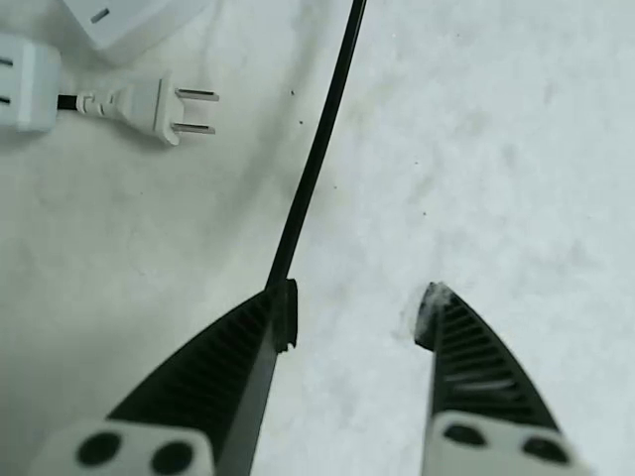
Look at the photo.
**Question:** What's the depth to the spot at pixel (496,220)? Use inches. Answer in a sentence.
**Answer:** The range from the camera to the spot at pixel (496,220) is 7.1 inches.

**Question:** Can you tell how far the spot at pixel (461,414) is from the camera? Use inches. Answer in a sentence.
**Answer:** The range from the camera to the spot at pixel (461,414) is 3.2 inches.

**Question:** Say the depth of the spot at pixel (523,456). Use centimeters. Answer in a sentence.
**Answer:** From the lens, the spot at pixel (523,456) is about 7.0 centimeters away.

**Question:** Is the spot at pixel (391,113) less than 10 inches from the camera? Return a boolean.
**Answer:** true

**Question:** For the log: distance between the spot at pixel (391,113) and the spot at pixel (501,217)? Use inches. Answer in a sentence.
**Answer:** In the real scene, the spot at pixel (391,113) and the spot at pixel (501,217) are separated by 2.4 inches, point to point.

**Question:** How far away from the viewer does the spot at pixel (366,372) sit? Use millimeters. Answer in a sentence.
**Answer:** From the lens, the spot at pixel (366,372) is about 182 millimeters away.

